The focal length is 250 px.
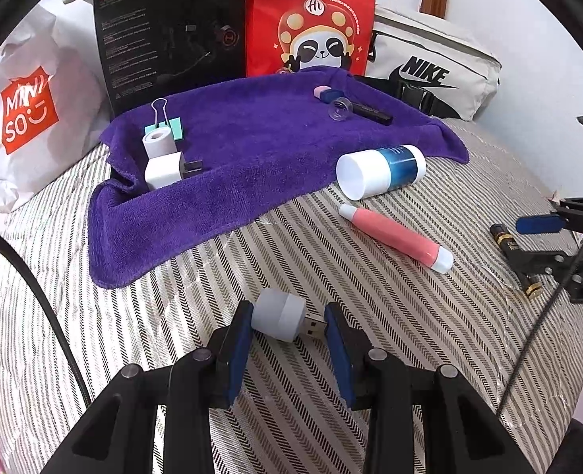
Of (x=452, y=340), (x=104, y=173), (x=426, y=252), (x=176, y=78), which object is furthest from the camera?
(x=176, y=78)

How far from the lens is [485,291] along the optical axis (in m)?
0.135

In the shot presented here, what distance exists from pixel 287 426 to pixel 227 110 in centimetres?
32.1

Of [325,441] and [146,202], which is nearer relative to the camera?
[325,441]

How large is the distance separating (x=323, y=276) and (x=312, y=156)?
0.082m

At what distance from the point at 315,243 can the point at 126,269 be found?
124 mm

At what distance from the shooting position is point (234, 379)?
0.067 meters

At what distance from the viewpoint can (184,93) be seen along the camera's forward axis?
0.251m

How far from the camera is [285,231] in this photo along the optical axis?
0.530 feet

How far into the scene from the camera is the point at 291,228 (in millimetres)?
163

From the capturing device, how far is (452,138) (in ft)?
0.754

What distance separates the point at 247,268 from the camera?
143 millimetres

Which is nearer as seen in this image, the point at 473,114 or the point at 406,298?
the point at 406,298

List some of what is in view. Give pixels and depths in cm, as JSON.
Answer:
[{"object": "purple towel", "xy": [253, 149], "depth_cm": 21.5}, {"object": "white USB plug", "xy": [283, 317], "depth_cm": 10.5}]

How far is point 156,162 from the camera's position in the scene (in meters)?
0.160

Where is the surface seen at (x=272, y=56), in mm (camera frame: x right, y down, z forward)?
(-28, -271, 290)

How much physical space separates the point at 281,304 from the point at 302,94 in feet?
1.046

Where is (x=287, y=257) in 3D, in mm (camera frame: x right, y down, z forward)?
(-3, 13, 149)
